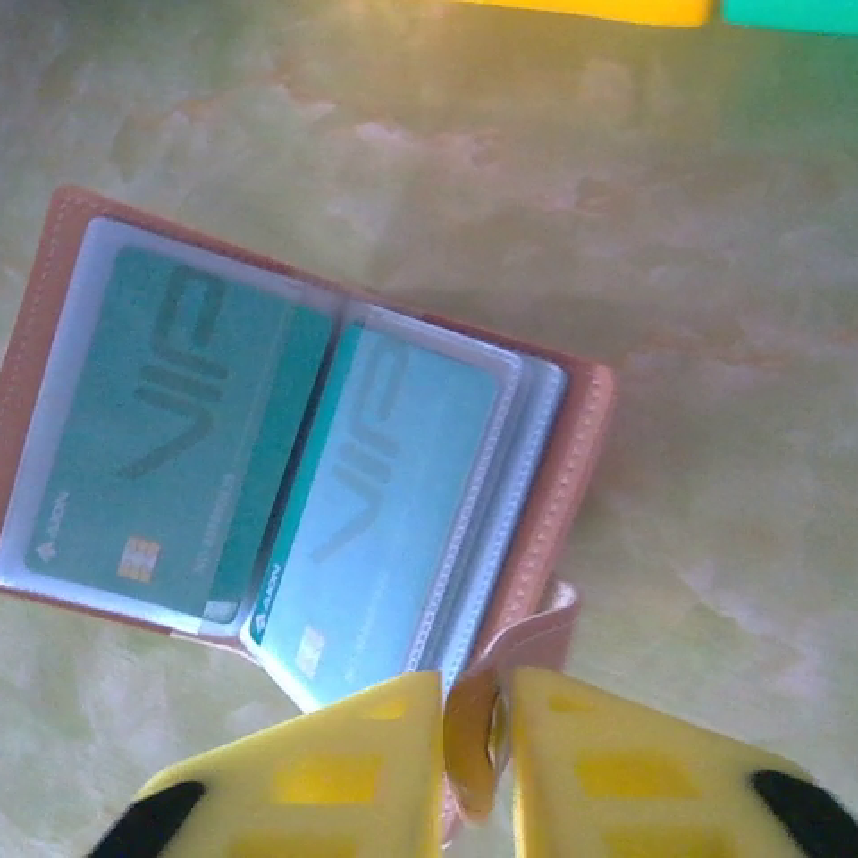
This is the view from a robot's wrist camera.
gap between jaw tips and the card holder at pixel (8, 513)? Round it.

5 inches

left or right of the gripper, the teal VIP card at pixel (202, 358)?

left

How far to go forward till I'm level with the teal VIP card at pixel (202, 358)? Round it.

4 inches

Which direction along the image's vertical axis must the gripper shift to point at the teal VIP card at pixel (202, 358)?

up

